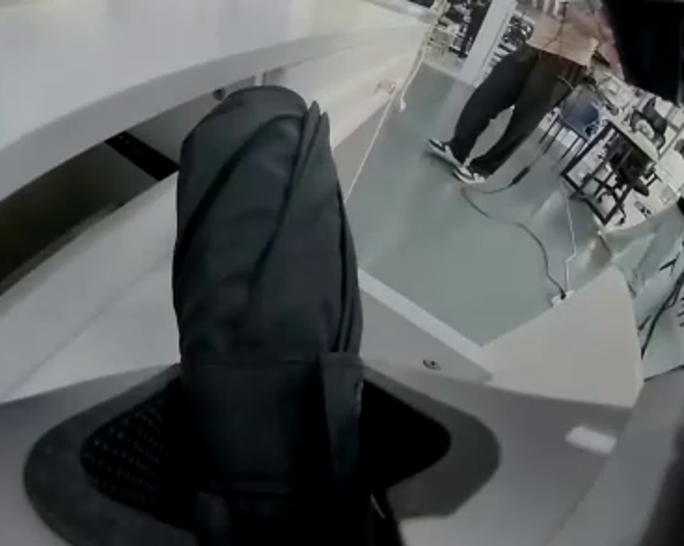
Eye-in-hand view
Operator: Guess how far the spot at (x=403, y=218) is from the lens.
Robot: about 1343 millimeters
Operator: For this photo, is the spot at (x=332, y=77) or the spot at (x=487, y=248) closer to the camera?
Robot: the spot at (x=332, y=77)
Operator: I need to know which is nearer the camera, the spot at (x=170, y=224) or the spot at (x=92, y=280).
Robot: the spot at (x=92, y=280)
